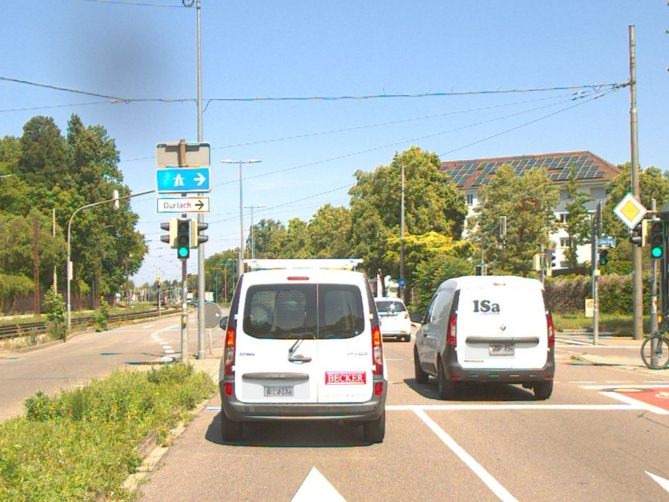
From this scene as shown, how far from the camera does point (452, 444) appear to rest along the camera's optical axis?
34.9 feet

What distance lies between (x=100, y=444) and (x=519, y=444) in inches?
177

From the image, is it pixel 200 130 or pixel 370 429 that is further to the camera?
pixel 200 130

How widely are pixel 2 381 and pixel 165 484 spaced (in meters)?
12.3

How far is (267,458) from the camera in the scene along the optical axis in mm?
9719

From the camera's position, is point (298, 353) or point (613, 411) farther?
point (613, 411)

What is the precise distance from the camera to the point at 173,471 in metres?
8.96

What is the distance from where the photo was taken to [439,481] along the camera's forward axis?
8631 millimetres

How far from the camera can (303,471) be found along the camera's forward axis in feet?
29.4

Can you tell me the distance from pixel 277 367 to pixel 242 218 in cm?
4726

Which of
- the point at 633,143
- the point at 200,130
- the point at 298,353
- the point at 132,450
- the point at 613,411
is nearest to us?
the point at 132,450

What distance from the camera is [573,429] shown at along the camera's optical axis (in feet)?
39.1

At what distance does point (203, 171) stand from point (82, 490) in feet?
52.6

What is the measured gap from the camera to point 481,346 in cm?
1485

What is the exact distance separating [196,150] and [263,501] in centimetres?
1600

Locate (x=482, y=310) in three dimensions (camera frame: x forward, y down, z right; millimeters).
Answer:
(14877, 821, 2132)

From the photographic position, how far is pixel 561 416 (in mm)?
13209

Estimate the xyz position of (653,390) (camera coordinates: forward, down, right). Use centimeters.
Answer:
(1644, 213, 508)

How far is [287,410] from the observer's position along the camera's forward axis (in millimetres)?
10038

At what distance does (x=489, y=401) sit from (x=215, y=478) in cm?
714

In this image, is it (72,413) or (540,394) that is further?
(540,394)

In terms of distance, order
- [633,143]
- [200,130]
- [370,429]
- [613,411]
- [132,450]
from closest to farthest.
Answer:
[132,450]
[370,429]
[613,411]
[200,130]
[633,143]

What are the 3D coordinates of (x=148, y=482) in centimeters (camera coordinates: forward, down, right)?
(838, 182, -153)
